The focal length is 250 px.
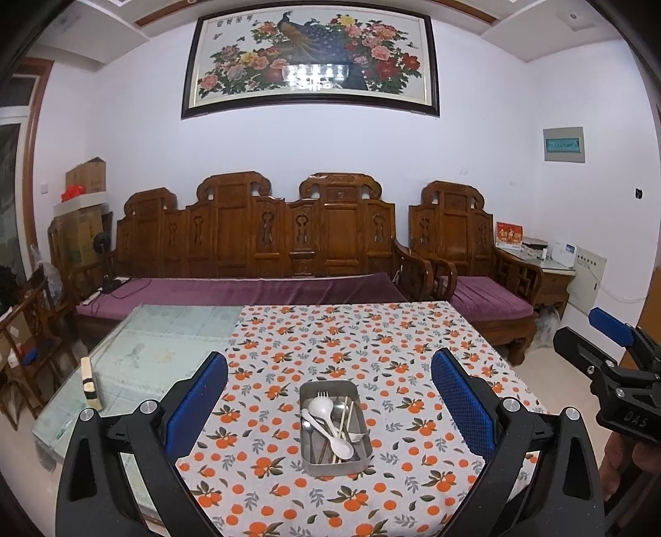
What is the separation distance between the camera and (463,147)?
146.7 cm

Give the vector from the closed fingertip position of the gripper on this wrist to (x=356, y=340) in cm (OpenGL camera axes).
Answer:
(8.1, -14.7, -63.7)

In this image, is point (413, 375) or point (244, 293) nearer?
point (413, 375)

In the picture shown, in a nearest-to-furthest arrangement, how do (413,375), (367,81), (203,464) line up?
(203,464) < (413,375) < (367,81)

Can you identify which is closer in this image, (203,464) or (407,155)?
(203,464)

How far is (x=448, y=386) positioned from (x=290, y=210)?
1.56 metres

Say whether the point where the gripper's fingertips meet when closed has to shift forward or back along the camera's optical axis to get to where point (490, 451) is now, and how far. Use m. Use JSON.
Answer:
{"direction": "back", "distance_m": 0.076}

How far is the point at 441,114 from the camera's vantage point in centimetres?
138.6

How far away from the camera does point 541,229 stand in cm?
161.2

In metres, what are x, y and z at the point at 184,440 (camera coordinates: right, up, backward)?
(-0.051, -0.055, -0.065)

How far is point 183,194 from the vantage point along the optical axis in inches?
59.21

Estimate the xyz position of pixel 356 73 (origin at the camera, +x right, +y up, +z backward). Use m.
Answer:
(0.175, 1.386, -1.270)

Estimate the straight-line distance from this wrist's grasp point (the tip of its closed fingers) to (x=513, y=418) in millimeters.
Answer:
95

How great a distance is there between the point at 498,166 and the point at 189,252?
235.6cm

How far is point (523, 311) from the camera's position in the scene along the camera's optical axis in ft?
3.63

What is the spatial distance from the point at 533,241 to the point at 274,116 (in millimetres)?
2169

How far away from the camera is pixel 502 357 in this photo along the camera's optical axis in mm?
1303

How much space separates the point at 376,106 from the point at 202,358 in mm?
1691

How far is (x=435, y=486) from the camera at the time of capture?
311mm

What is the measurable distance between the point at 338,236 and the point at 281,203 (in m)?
0.42

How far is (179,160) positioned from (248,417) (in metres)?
1.73

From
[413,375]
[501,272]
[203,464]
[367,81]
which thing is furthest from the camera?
[501,272]

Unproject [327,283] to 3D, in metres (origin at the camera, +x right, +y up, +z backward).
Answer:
(-0.013, -0.012, -1.476)

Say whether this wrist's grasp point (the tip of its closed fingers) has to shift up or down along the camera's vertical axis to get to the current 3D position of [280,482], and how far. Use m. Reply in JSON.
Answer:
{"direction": "down", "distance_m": 0.317}

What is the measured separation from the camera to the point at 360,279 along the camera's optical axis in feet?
4.98

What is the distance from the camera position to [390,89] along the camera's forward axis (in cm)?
131.8

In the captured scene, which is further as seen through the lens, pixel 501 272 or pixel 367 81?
pixel 501 272
